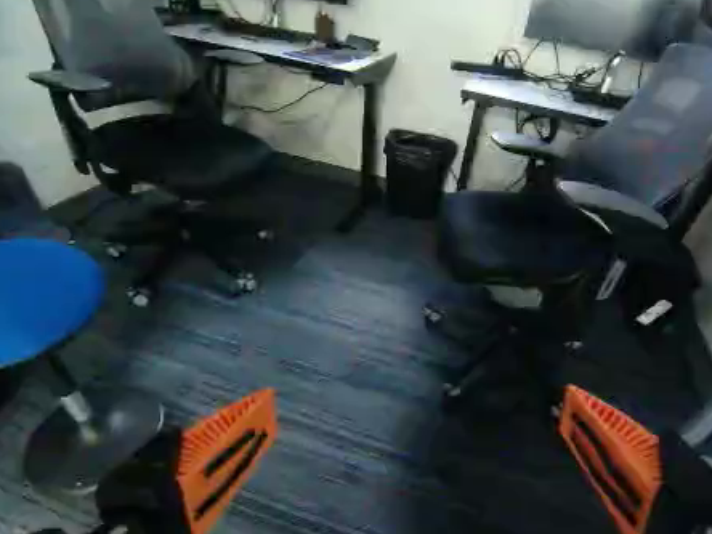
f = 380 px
farther target (the surface at (518, 505), the surface at (116, 37)) ... the surface at (116, 37)
distance to the surface at (358, 318) minus distance to the surface at (388, 449) ... 0.44 meters
depth at the surface at (363, 379) ... 1.27 meters
range the surface at (116, 37) to the surface at (332, 37) ... 1.00 meters
the surface at (204, 403) observed depth ... 1.19 meters
line length the surface at (518, 505) to the surface at (358, 318) ... 0.84 meters
